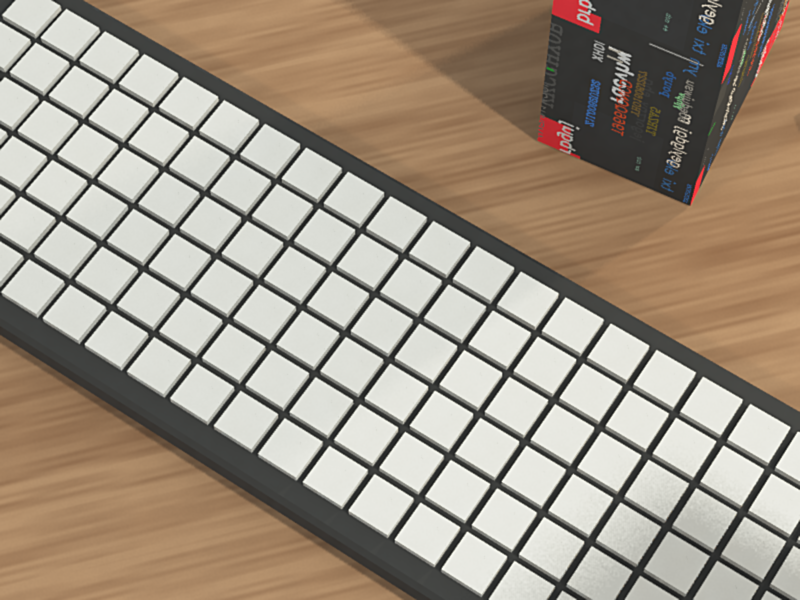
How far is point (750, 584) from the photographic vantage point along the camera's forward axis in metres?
0.674

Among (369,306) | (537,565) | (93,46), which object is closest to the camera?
(537,565)

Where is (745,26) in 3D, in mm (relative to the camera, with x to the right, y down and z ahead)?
(117, -93, 681)

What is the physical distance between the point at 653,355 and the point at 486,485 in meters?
0.078

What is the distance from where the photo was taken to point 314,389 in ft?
2.320

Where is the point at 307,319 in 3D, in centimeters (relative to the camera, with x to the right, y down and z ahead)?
(-3.3, 0.7, 72.0)

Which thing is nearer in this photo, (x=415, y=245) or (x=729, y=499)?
(x=729, y=499)

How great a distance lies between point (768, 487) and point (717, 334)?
7.2cm

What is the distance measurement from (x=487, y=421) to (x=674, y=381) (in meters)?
0.068

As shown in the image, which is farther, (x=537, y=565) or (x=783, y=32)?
(x=783, y=32)

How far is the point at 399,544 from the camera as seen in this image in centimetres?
68.3

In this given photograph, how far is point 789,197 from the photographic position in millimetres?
765

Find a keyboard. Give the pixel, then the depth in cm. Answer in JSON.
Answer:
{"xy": [366, 344], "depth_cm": 71.8}

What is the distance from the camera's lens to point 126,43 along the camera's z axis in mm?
777

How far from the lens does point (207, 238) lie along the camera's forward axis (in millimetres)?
735

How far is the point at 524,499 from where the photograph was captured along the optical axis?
691mm

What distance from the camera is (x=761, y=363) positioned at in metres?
0.733

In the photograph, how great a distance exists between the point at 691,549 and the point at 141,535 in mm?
191
